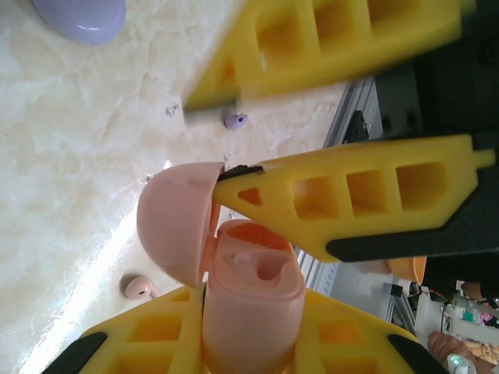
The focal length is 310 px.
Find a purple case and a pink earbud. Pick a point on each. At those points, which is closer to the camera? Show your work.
Purple case: pixel (78, 15), depth ≈ 15.9 cm
Pink earbud: pixel (140, 287), depth ≈ 20.7 cm
Comparison: 15.9 < 20.7
Answer: purple case
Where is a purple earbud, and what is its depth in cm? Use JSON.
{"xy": [235, 121], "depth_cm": 27.8}
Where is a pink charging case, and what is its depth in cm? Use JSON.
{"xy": [253, 303], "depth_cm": 5.5}
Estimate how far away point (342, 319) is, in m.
0.068
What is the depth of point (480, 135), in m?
0.062
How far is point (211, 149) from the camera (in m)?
0.266
